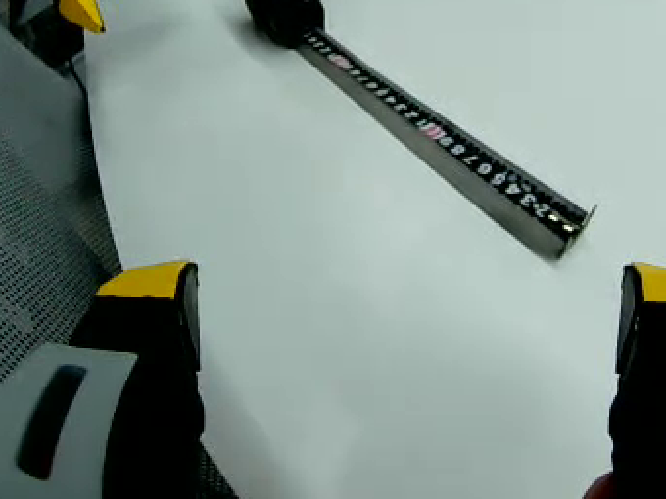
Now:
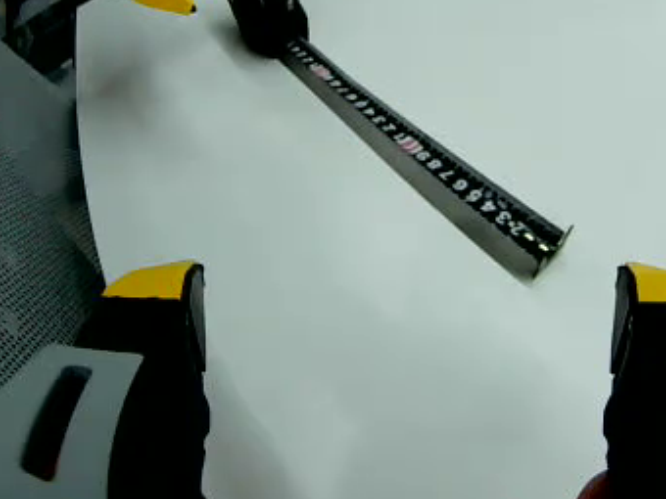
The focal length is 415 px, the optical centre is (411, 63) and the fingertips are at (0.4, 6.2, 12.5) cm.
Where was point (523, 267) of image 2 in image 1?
[549, 247]
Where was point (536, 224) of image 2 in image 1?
[560, 205]
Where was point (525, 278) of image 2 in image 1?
[550, 259]
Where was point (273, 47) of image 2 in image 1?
[290, 38]
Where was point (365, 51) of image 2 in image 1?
[381, 41]
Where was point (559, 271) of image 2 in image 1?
[583, 250]
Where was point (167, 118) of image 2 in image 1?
[182, 109]
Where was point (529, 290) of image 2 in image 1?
[553, 271]
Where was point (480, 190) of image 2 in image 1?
[504, 174]
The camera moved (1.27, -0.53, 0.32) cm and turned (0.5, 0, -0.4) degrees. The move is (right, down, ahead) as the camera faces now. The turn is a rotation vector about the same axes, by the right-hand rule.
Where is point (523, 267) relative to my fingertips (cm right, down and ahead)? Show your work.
In image 1: (549, 247)
Lens distortion: too large to triangulate
Estimated depth ≈ 17.4 cm
Right of the camera ≈ 5.3 cm
Down from the camera ≈ 9.6 cm
From the fingertips = (right, down, depth) - fingertips = (5.3, 9.6, 17.4) - (0.4, 6.2, 12.5) = (4.9, 3.4, 4.9) cm
Would the fingertips close on that exact spot? no
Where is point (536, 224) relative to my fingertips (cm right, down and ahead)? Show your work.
In image 1: (560, 205)
Lens distortion: too large to triangulate
Estimated depth ≈ 18.4 cm
Right of the camera ≈ 6.0 cm
Down from the camera ≈ 7.8 cm
From the fingertips = (right, down, depth) - fingertips = (6.0, 7.8, 18.4) - (0.4, 6.2, 12.5) = (5.6, 1.6, 5.9) cm
Would the fingertips close on that exact spot? no
